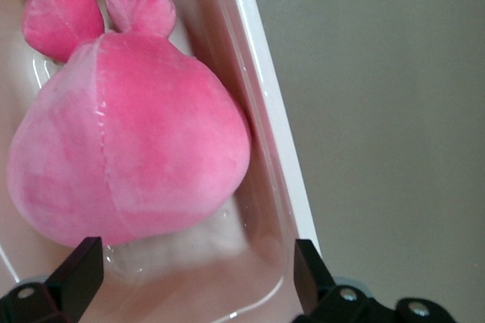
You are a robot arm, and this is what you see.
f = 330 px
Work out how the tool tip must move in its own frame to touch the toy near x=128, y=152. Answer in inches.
left: 1.7, then up: 1.7, then forward: 1.3
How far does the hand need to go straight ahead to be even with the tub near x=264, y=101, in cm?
4.6
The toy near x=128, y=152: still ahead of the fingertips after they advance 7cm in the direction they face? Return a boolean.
False
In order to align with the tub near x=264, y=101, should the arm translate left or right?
right
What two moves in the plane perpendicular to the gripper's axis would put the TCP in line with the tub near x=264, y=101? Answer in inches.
right: 1.4, then up: 2.8
